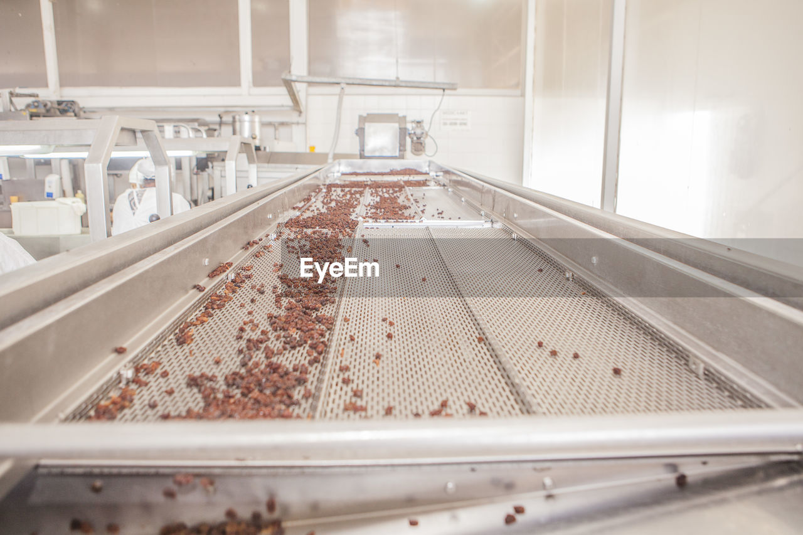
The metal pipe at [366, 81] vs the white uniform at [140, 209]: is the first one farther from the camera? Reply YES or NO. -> YES
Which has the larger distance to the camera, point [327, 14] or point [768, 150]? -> Point [327, 14]
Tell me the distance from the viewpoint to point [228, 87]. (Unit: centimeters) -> Approx. 634 centimetres
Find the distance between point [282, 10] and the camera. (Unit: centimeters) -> Approx. 622 centimetres
